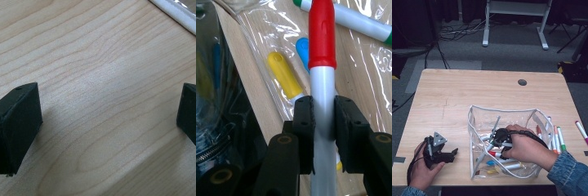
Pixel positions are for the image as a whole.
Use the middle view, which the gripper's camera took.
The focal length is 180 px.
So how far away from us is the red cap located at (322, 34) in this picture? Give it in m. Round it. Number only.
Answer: 0.11
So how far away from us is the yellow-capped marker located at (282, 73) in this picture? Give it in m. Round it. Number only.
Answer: 0.17
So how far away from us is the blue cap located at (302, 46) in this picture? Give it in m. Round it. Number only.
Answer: 0.16
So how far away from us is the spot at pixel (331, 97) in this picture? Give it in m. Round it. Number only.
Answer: 0.11
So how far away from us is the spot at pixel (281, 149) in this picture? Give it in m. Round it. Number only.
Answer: 0.07
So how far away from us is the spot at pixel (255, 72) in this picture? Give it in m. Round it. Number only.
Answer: 0.19
